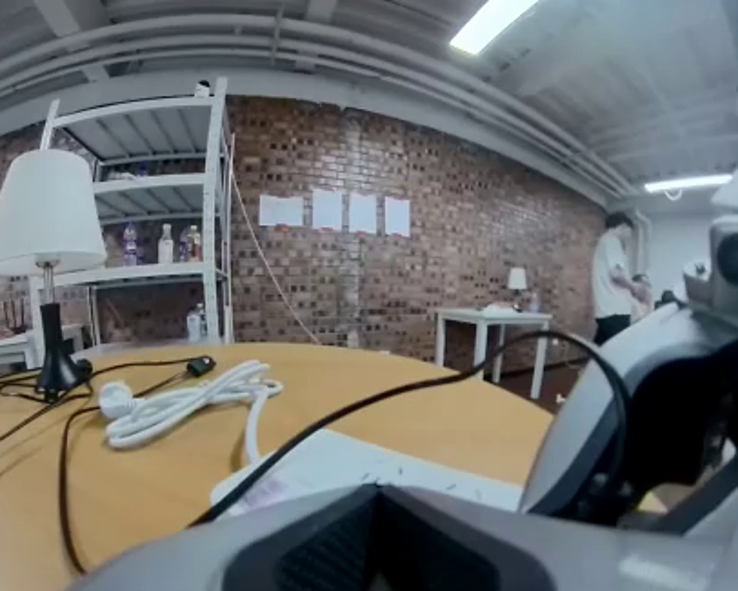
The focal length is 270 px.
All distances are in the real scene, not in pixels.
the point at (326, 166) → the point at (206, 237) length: 1.04 m
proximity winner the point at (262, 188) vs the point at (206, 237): the point at (206, 237)
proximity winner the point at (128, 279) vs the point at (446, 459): the point at (446, 459)
